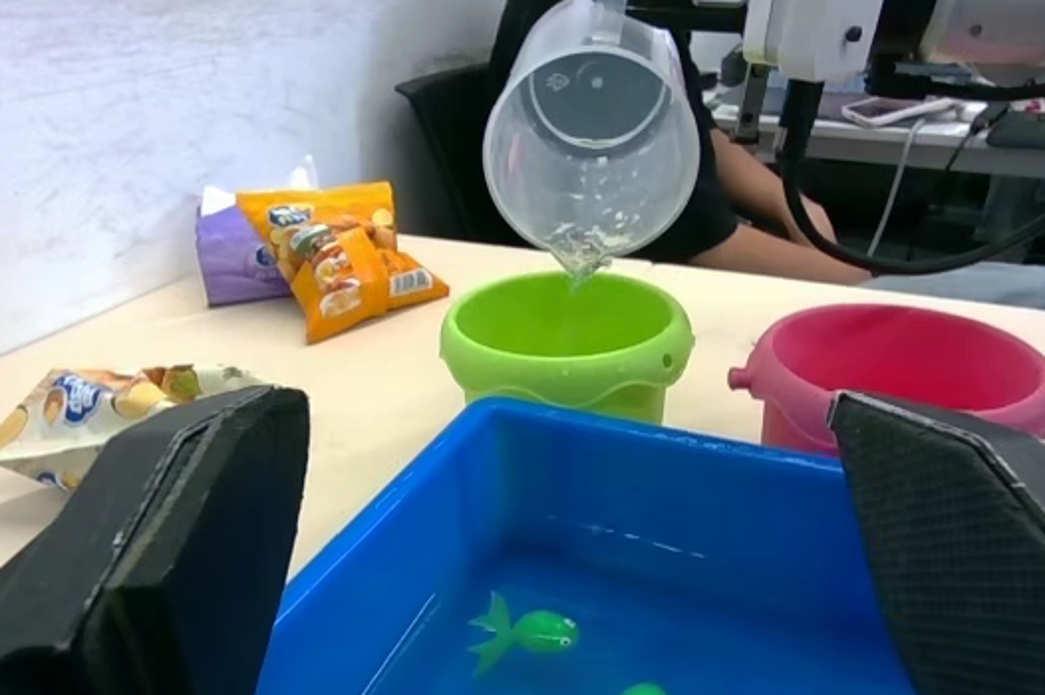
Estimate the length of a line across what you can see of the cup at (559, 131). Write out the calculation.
Actual span ≈ 9.4 cm
Edge pixels: (483, 151), (685, 100)
Apparent span = √((685 − 483)² + (151 − 100)²) = 208 px
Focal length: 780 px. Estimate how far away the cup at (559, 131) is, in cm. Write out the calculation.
Distance from the camera = focal length × actual span ÷ apparent span = 780 × 9.4 ÷ 208 = 35.2 cm
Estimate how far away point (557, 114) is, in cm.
37.3
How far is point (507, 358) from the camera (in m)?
0.318
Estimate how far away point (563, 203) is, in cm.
38.1
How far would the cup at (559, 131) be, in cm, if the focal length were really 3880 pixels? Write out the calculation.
Distance from the camera = focal length × actual span ÷ apparent span = 3880 × 9.4 ÷ 208 = 175.3 cm
